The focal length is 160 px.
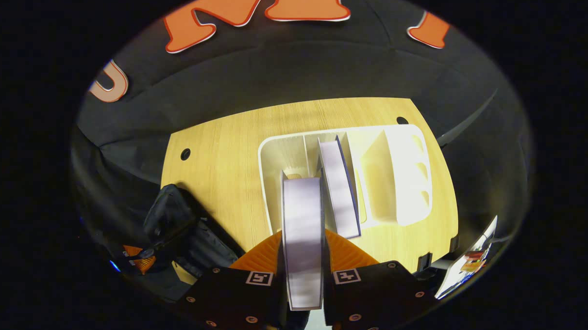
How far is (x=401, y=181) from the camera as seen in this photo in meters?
0.257

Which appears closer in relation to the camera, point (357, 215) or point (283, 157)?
point (357, 215)

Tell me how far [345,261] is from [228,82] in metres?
0.483

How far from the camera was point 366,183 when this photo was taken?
40.4 cm

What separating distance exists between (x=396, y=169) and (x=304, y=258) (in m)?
0.257

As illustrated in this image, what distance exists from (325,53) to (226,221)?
1.927 ft

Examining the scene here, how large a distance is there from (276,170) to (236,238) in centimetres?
27.0

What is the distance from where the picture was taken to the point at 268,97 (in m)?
0.467

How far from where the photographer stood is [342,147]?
0.316m

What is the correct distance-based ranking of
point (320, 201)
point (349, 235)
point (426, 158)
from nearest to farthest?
point (320, 201) → point (349, 235) → point (426, 158)

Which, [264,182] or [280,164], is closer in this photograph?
[264,182]

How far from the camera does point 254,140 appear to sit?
504 mm

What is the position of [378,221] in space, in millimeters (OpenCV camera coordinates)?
(226, 173, 349)

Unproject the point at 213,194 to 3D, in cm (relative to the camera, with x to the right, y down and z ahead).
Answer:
(-26.2, 10.8, 45.1)

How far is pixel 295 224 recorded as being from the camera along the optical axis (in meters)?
0.125

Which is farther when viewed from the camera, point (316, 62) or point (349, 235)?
point (316, 62)

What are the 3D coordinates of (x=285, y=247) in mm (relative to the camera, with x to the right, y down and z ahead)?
(-7, 79, 115)

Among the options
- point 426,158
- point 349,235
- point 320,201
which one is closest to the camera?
point 320,201

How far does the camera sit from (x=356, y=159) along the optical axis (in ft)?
1.417

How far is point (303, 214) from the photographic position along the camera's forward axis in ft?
0.426

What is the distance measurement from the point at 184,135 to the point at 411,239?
0.951 metres

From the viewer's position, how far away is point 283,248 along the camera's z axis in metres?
0.113

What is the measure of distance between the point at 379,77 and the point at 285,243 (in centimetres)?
52.2
